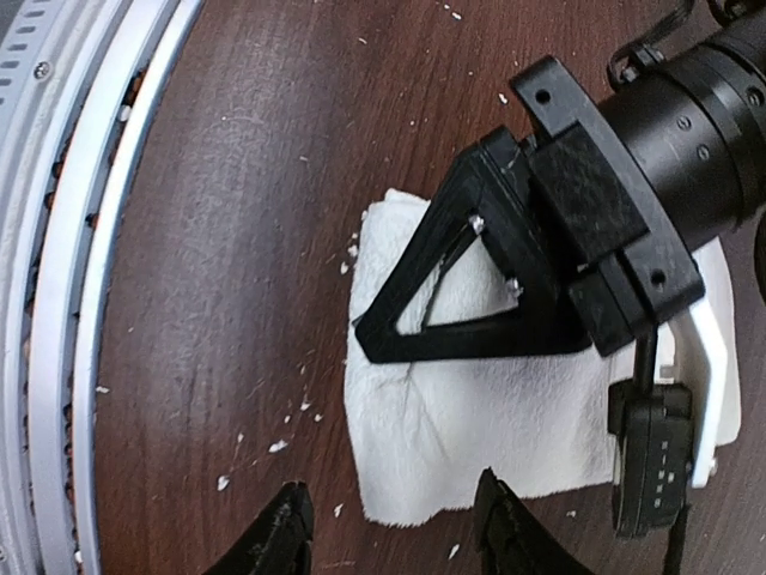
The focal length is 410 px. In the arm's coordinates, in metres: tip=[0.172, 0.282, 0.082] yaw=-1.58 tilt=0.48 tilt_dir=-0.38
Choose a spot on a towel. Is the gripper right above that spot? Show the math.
Towel: at (435, 422)
Spot straight below the gripper: (368, 433)
Offset right in the image: about 0.029 m
Offset up in the image: about 0.000 m
Image right, in the arm's axes = (cos(yaw), sin(yaw)) = (cos(-1.58), sin(-1.58)) = (-0.009, -1.000)
Image up, in the arm's axes = (-sin(yaw), cos(yaw)) = (1.000, -0.009)
Move = offset right * image right + offset up * image up = 0.029 * (-0.009, -1.000) + 0.000 * (1.000, -0.009) = (0.000, -0.029) m
New position = tip + move = (0.172, 0.282) + (0.000, -0.029) = (0.172, 0.253) m
Length of the move = sqrt(0.000^2 + (-0.029)^2) = 0.029 m
Lined up (within 0.02 m)? 0.029 >= 0.02, so no
